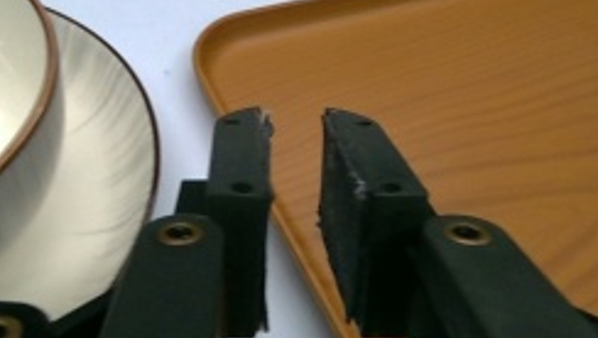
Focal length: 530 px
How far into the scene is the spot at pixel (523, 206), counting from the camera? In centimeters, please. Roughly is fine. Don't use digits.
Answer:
twenty-one centimetres
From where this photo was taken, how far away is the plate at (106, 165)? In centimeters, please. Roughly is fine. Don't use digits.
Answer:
eighteen centimetres
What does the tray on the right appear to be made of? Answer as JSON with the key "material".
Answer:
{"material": "wood"}
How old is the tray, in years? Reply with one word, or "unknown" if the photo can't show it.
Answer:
unknown
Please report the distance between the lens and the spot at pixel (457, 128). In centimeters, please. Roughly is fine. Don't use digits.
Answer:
twenty-three centimetres
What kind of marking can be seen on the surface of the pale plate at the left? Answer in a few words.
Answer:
Faint grey brush-like streaks
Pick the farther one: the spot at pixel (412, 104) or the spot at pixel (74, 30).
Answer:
the spot at pixel (412, 104)
